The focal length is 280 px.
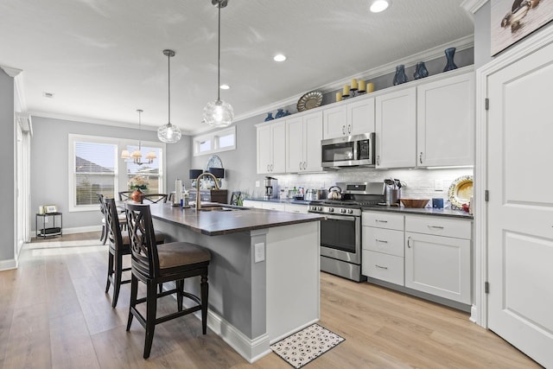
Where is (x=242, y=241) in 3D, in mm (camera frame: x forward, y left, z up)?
(1880, 227, -380)

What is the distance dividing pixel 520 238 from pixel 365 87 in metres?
2.50

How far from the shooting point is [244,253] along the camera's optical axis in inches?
74.0

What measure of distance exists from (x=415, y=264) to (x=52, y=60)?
4.82 meters

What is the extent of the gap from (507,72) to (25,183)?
287 inches

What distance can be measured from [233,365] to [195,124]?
6242 mm

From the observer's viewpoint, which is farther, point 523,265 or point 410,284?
point 410,284

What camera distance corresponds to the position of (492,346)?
6.57 feet

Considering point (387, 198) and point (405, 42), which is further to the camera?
point (387, 198)

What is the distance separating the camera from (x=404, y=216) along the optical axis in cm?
294

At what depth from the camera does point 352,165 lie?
3717 millimetres

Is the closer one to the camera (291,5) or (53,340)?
(53,340)

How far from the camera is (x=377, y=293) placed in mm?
2988

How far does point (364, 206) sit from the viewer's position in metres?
3.34

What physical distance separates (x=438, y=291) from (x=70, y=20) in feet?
14.1

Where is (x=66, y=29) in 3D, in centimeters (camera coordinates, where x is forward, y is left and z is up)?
(278, 207, 153)

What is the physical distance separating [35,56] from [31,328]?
3058 millimetres

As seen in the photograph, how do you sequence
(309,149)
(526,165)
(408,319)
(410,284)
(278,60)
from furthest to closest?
1. (309,149)
2. (278,60)
3. (410,284)
4. (408,319)
5. (526,165)

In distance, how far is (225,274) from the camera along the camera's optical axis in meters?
2.06

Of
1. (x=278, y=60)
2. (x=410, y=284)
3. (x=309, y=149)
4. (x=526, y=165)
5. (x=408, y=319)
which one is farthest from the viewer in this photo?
(x=309, y=149)

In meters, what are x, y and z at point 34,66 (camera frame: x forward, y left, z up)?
(3.65, 3.13, 1.53)

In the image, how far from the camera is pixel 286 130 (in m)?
4.74

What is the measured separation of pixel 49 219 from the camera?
607 cm
